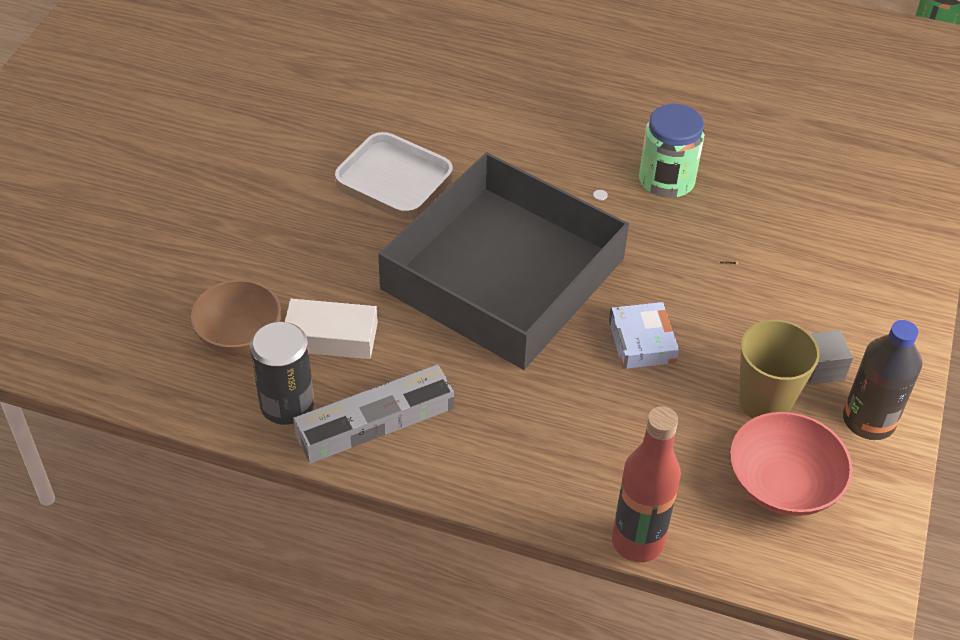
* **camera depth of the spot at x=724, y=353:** 174 centimetres.
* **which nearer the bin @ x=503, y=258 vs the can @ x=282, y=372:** The can.
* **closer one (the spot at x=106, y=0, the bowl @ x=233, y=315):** The bowl @ x=233, y=315.
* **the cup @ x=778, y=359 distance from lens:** 168 centimetres.
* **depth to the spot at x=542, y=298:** 179 centimetres.
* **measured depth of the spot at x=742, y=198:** 193 centimetres.
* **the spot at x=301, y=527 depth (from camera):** 254 centimetres.
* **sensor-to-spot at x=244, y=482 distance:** 260 centimetres.
